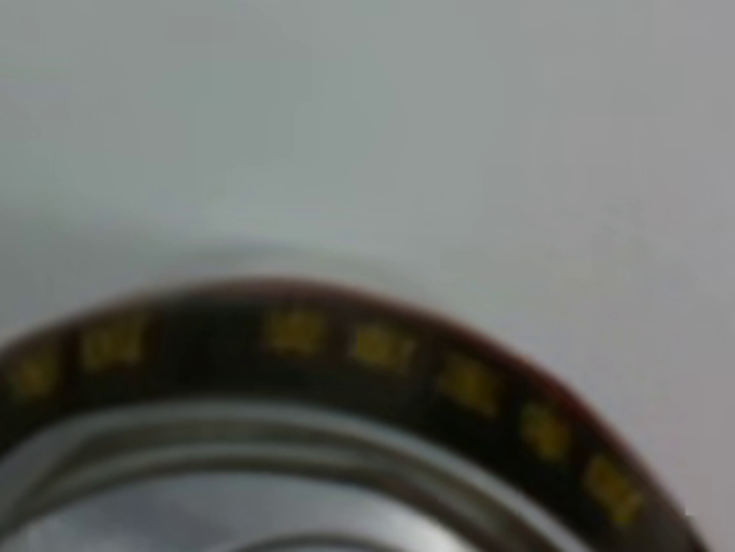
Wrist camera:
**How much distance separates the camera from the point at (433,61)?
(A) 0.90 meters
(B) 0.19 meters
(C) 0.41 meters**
(B)

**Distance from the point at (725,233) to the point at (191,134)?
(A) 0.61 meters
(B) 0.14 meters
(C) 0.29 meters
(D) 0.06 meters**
(D)

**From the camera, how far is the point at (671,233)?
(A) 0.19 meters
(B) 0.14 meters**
(A)

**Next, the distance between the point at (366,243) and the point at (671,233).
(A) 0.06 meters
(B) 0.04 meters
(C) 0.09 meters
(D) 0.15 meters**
(B)

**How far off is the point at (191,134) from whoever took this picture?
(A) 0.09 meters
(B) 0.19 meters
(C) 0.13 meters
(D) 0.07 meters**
(B)

